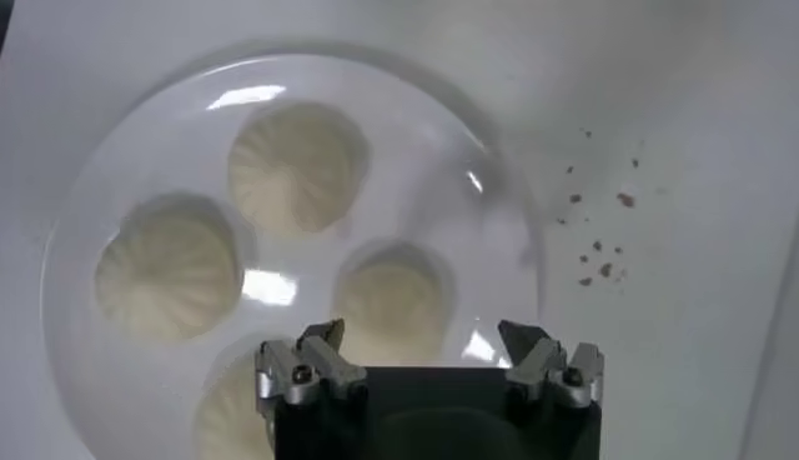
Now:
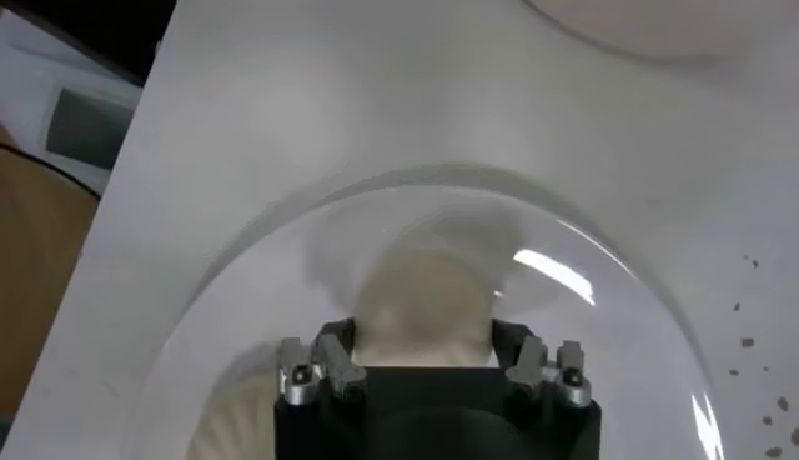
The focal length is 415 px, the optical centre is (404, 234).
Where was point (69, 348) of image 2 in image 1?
out of view
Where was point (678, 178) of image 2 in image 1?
[529, 57]
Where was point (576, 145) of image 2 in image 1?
[441, 26]
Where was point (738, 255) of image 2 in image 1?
[574, 126]
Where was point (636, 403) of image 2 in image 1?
[476, 242]
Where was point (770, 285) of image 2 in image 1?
[598, 151]
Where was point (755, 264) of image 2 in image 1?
[588, 134]
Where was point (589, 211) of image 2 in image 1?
[450, 86]
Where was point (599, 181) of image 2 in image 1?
[460, 60]
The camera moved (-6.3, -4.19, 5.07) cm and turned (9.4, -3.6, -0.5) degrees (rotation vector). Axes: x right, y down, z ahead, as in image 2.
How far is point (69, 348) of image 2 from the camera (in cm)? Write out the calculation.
In image 1: out of view, so can't triangulate
Depth by eye ≈ 23.4 cm
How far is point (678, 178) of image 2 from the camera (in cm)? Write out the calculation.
In image 1: (529, 57)
Lens distortion: small
Without the rotation = (529, 57) rotated by (-9.4, 3.6, 0.5) degrees = (552, 131)
Disparity in x = 552 − 678 = -126 px
Pixels from centre = 552 − 404 = 148 px
Depth = (focal length × move right − pixels from centre × move ahead) ÷ disparity = (415 × (-6.3) − 148 × 5.07) ÷ (-126) = (-2614.5 − 750.36) ÷ (-126) = -3364.86 ÷ (-126) = 26.7 cm
